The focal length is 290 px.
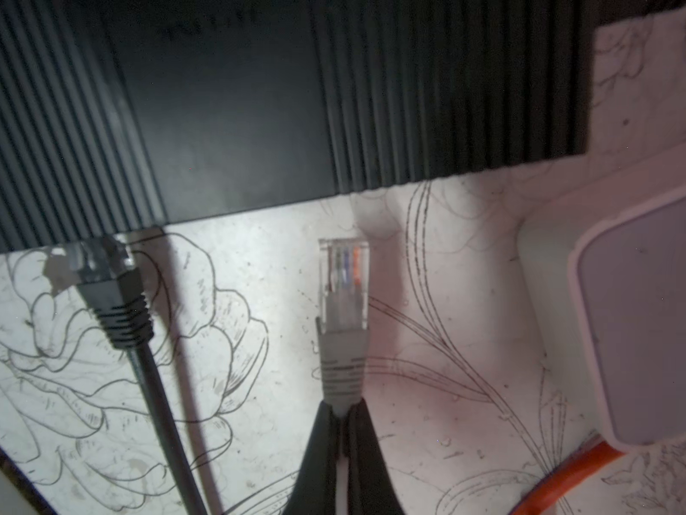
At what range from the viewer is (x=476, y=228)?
90 millimetres

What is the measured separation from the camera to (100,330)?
10.4 cm

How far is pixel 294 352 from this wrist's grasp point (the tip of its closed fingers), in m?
0.02

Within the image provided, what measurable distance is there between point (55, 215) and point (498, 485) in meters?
0.17

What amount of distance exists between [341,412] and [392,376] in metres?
0.03

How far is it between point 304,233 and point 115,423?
0.353 feet

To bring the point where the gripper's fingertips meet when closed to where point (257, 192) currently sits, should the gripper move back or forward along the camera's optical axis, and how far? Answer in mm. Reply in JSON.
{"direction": "back", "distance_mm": 33}

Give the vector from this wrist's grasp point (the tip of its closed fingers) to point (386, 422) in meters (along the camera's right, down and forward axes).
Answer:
(0.019, 0.010, 0.017)

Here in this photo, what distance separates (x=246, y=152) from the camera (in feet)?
0.20

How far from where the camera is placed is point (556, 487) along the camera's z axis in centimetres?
11.4

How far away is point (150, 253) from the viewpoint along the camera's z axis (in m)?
0.10

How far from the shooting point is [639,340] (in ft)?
0.25

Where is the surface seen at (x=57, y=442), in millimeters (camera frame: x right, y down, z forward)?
(-118, 71, 119)

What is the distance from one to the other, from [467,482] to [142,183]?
149 mm

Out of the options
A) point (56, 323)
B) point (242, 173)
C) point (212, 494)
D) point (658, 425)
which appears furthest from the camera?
point (212, 494)

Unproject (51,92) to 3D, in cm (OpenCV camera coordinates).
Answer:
(-6.0, -3.2, 5.8)

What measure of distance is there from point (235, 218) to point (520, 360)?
10.7 centimetres

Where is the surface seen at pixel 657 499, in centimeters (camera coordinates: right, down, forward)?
(12.6, 9.1, 12.1)

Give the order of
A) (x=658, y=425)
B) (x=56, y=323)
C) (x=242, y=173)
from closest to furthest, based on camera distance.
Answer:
(x=242, y=173)
(x=658, y=425)
(x=56, y=323)

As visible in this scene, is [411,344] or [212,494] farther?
[212,494]

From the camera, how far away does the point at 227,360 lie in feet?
0.35

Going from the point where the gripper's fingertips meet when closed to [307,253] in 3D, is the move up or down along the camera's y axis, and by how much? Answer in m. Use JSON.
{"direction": "up", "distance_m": 0.050}

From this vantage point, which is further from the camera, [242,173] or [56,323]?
[56,323]

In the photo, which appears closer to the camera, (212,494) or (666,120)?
(666,120)

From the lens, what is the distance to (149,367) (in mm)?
94

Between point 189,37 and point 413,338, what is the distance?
0.10 meters

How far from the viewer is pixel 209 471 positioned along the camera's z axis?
12.2cm
